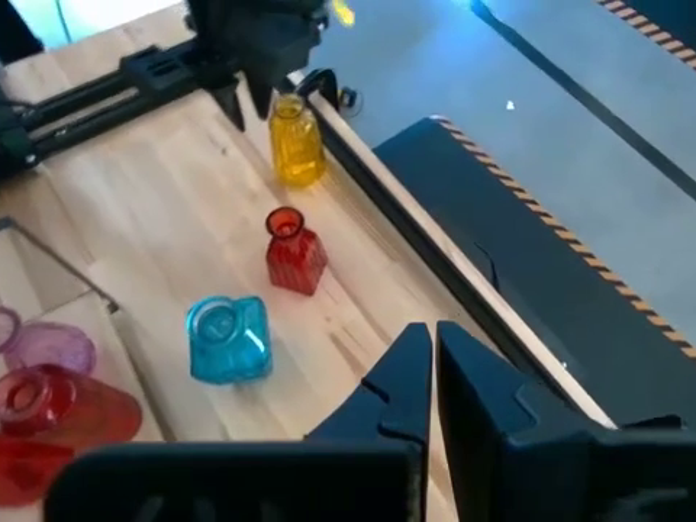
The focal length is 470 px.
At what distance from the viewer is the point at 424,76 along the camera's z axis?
1.860 m

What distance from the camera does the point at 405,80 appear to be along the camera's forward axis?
1850mm

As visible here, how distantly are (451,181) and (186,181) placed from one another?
115.7cm

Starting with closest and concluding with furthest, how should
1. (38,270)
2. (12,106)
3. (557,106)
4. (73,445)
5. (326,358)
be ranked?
1. (73,445)
2. (326,358)
3. (38,270)
4. (12,106)
5. (557,106)

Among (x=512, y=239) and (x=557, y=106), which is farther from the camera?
(x=557, y=106)

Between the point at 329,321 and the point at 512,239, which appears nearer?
the point at 329,321

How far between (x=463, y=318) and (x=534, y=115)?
150.5cm

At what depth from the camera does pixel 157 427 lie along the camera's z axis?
0.443 m

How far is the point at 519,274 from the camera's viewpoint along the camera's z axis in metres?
1.441

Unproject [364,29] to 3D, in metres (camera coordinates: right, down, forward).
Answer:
(0.075, -0.982, 1.993)

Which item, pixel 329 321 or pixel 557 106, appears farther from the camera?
pixel 557 106

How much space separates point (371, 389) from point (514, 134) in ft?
5.995

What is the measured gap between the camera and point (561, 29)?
1.965 metres

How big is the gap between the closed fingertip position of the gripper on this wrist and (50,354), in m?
0.396

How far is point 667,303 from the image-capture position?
140.7cm

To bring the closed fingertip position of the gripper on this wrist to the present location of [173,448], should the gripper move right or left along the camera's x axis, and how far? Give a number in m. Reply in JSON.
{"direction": "left", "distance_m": 0.033}

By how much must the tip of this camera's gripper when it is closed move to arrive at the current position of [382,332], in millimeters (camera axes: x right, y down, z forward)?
(19, 60, 407)

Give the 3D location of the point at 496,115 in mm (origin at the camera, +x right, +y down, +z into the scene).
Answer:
(572, -558, 1758)

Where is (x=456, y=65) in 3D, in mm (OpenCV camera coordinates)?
(443, -794, 1882)

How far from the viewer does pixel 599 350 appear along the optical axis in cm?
132.4

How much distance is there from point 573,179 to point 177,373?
1547 millimetres

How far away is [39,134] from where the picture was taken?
631mm

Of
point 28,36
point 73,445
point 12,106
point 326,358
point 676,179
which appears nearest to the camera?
point 73,445

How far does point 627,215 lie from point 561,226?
255 millimetres

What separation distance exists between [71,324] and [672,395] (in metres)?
1.466

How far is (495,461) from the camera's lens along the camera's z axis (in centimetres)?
6.0

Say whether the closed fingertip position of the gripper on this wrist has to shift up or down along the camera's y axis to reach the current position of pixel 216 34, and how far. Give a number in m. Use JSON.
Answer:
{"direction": "up", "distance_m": 0.197}
